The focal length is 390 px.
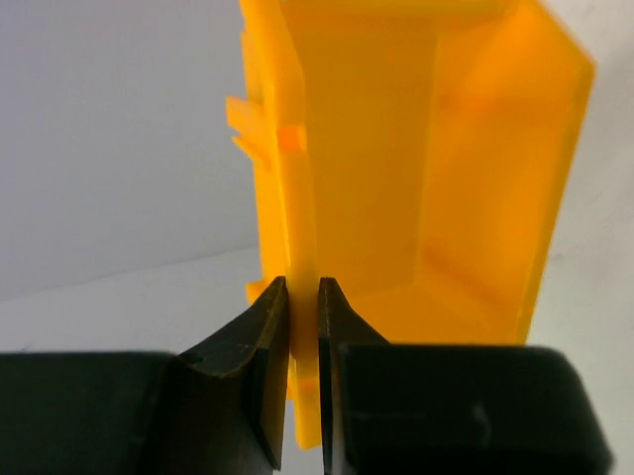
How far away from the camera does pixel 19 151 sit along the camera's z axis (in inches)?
20.47

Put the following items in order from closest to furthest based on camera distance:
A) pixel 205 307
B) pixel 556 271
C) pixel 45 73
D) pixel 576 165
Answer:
pixel 576 165 < pixel 556 271 < pixel 45 73 < pixel 205 307

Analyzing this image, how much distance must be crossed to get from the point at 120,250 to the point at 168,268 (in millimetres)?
90

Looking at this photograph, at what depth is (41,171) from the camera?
545mm

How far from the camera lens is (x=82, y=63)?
18.96 inches

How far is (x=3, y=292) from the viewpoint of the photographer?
0.644 meters

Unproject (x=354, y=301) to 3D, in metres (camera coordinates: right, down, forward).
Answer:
(0.021, 0.041, 0.263)

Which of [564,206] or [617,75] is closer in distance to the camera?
[617,75]

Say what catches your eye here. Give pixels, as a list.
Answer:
- yellow bin (475, 198)

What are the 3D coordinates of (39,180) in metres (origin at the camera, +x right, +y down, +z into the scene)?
(-0.410, -0.087, 0.550)

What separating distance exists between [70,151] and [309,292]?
22.11 inches

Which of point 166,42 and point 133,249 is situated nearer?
point 166,42

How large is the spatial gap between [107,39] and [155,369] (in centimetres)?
57.1

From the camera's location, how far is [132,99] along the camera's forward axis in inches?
20.61

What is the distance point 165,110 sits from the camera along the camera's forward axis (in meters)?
0.546

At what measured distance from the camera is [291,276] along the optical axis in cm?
12.6

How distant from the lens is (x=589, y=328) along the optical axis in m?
0.329
